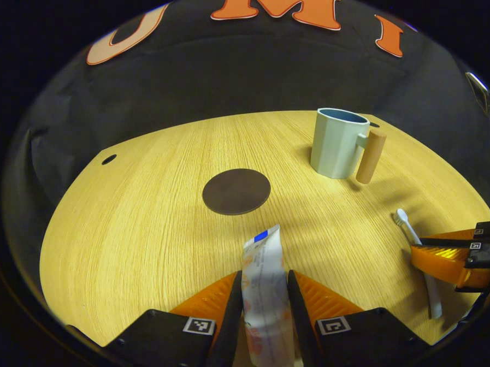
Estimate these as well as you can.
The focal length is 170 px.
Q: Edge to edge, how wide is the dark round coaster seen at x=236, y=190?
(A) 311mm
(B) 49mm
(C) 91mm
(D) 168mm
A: C
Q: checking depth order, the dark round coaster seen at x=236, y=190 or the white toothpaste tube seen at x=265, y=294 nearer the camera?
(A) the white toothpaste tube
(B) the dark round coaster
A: A
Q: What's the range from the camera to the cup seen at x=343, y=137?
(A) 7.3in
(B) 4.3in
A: A
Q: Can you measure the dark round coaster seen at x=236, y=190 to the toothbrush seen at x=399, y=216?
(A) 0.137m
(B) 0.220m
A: B
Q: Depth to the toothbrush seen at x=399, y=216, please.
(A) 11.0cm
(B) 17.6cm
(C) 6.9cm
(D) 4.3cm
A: B
